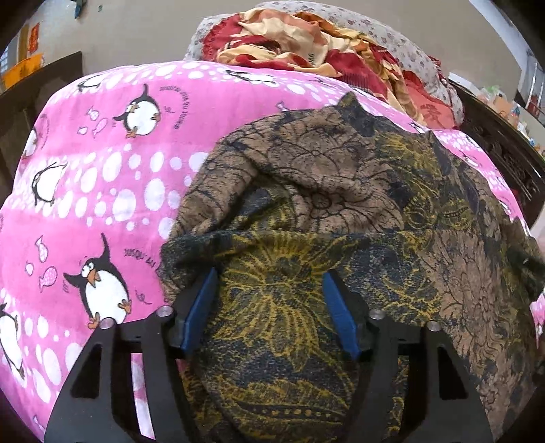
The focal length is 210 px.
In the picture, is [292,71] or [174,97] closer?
[174,97]

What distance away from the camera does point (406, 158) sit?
15.7 cm

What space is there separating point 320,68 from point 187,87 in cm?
26.4

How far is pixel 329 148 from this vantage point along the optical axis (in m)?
0.150

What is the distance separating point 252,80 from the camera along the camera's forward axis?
16.5 centimetres

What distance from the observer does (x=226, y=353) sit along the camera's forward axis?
3.53 inches

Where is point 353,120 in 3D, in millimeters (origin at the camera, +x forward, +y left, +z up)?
(162, -74, 91)

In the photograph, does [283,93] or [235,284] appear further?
[283,93]

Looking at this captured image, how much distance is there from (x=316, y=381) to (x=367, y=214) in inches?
4.37

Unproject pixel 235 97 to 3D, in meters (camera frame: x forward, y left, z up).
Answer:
(0.152, 0.029, 0.104)

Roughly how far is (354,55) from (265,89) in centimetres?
57.2

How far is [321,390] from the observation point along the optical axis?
0.263 feet

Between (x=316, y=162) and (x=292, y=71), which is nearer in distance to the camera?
(x=316, y=162)

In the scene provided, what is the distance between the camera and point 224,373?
0.083 m

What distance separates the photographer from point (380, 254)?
0.123m

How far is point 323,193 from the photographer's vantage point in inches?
5.48

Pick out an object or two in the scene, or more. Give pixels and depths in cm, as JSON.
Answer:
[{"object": "brown floral garment", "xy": [341, 211], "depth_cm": 13.8}, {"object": "pink penguin blanket", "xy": [102, 177], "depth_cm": 12.0}]

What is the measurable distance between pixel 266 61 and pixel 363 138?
0.238 meters
